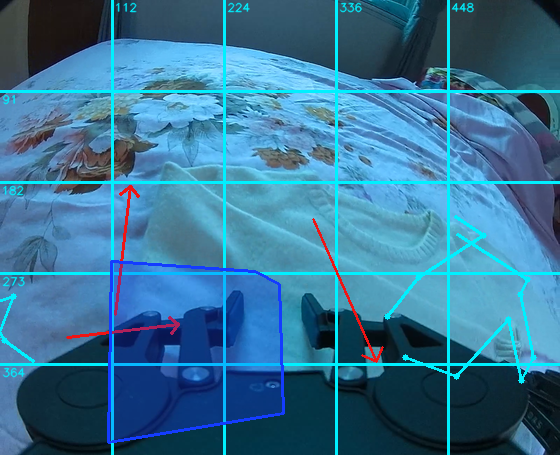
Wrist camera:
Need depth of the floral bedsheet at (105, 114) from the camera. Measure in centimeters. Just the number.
27.4
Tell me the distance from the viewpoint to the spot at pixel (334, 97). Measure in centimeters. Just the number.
52.4
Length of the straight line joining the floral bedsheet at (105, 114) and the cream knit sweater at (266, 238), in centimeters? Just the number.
29.3
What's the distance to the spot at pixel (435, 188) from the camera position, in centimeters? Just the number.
34.7
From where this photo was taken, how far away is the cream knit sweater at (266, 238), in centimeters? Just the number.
19.4
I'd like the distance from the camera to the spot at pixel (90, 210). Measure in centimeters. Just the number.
17.9
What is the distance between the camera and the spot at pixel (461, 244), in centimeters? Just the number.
26.7
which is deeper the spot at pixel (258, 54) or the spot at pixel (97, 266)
spot at pixel (258, 54)
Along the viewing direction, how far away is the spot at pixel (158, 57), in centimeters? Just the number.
54.1
